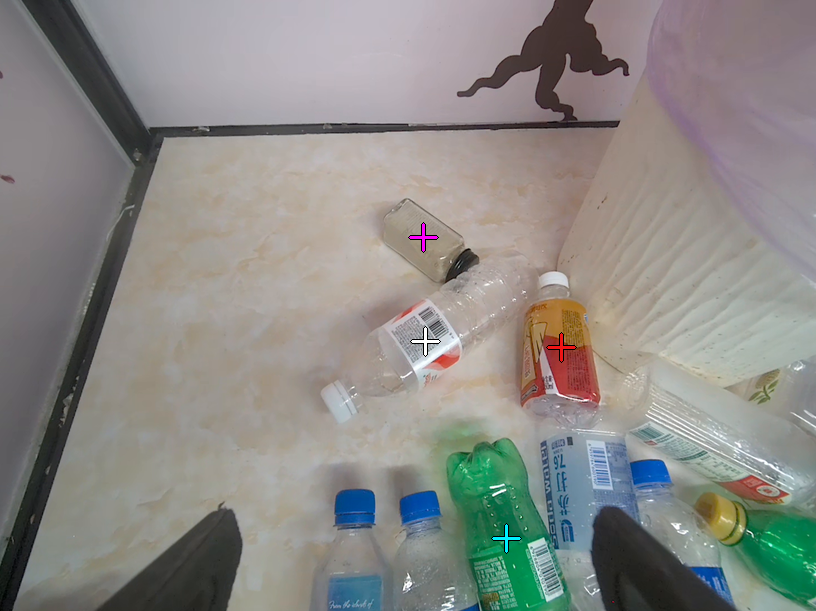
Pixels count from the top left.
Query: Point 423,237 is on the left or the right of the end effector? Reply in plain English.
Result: Right, I think.
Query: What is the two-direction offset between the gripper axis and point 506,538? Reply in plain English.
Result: Move the gripper 6.5 centimeters right and 14.6 centimeters down.
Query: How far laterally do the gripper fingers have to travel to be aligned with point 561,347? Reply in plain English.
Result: 12.9 centimeters right, roughly.
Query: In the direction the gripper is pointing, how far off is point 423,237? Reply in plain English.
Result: 32.4 centimeters in the pointing direction.
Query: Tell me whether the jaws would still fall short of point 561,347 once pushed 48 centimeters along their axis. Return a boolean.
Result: false
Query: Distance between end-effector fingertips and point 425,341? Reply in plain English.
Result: roughly 21.9 centimeters
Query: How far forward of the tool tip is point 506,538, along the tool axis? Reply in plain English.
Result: 10.0 centimeters more.
